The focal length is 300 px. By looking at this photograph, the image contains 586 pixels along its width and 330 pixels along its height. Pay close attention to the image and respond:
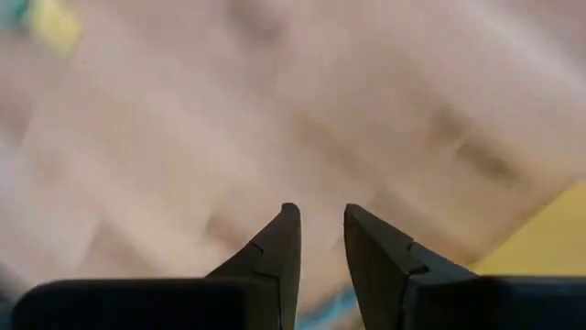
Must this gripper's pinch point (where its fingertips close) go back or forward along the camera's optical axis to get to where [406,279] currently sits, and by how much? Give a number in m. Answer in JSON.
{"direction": "back", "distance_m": 0.050}

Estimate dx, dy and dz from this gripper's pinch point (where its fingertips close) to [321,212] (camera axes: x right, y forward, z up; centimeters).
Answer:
(0.2, 4.9, -0.6)

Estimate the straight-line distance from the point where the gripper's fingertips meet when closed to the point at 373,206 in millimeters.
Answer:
52

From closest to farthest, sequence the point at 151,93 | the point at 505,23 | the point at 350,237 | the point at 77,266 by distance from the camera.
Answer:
1. the point at 350,237
2. the point at 505,23
3. the point at 151,93
4. the point at 77,266

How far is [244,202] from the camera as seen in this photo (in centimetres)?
16.5

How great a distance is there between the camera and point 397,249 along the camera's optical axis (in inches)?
2.75

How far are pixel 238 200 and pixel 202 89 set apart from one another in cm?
6.2

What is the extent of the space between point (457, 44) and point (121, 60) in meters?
0.169

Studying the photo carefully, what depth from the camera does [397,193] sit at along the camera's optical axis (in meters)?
0.149

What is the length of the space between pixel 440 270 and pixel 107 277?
0.699ft

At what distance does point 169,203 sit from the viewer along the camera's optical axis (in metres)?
0.174

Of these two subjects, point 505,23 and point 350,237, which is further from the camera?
point 505,23

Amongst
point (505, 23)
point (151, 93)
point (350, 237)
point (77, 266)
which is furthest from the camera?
point (77, 266)

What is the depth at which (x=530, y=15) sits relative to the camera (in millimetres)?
123

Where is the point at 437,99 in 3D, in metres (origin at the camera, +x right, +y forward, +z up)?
(0.064, 0.136, 0.030)

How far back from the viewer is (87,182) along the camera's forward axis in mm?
182

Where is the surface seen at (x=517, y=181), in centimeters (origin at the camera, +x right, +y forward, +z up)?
(10.3, 13.7, -0.8)

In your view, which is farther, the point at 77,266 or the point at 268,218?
the point at 77,266

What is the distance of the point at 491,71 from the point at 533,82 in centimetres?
1.8

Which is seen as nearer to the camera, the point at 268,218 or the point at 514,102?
the point at 514,102

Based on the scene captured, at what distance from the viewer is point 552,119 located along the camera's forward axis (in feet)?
0.425

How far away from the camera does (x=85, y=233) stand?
0.625 ft

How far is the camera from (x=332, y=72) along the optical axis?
5.58 inches

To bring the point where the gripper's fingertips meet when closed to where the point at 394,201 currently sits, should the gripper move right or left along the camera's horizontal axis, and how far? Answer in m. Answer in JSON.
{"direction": "right", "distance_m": 0.038}

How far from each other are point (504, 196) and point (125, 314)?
0.159 m

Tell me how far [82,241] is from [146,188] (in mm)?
66

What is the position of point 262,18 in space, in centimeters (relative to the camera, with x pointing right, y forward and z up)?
(-1.7, 14.2, 7.0)
